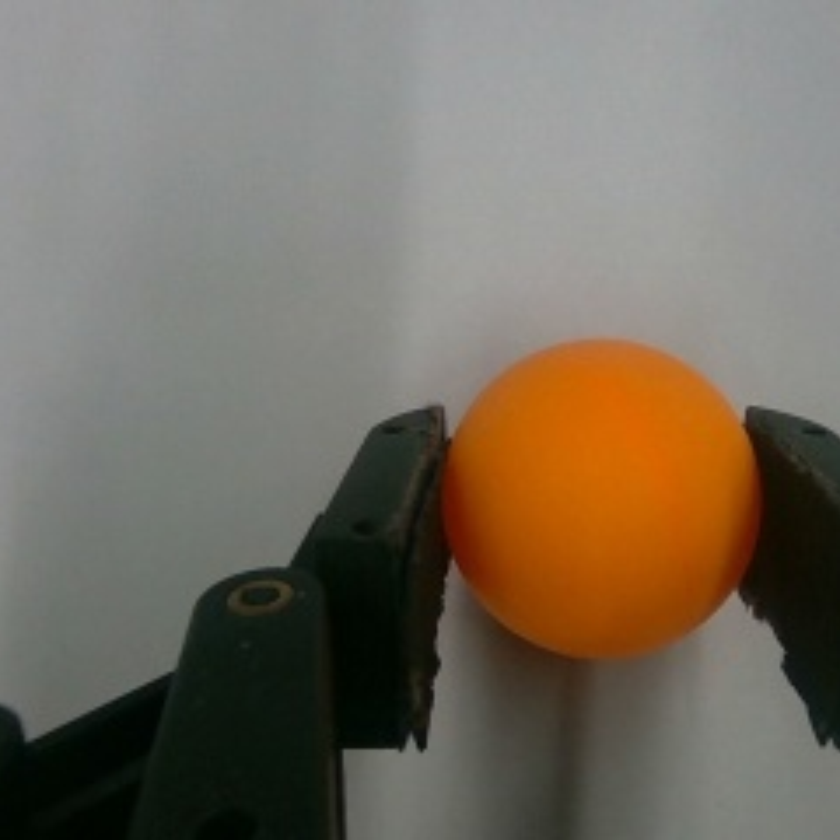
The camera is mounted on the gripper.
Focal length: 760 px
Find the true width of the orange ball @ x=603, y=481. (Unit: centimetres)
Roughly 3.4 centimetres
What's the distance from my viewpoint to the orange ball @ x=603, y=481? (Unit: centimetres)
Roughly 7.5 centimetres
